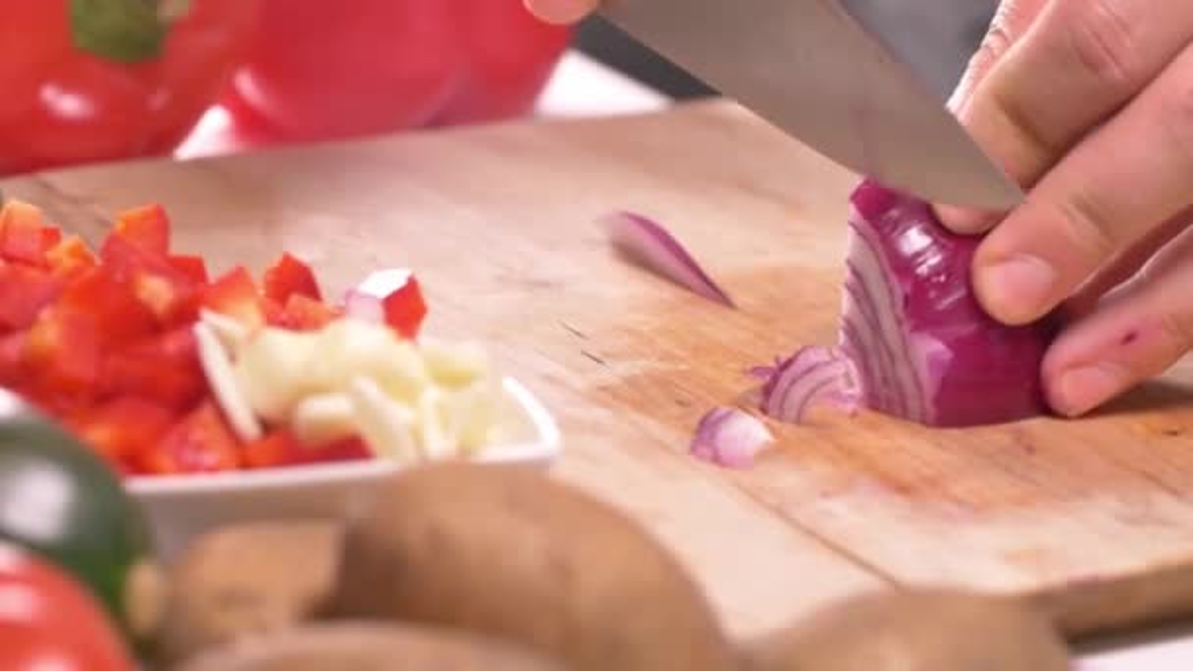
The onion slice at (x=660, y=254) sits deeper in the scene than the white square bowl at (x=311, y=483), by 0.258 metres.
In terms of distance to the camera, between the halved red onion at (x=911, y=330) and the potato at (x=248, y=583) the larger belongs to the halved red onion.
Measured from the camera, the spot at pixel (x=746, y=475) is 0.846 metres away.
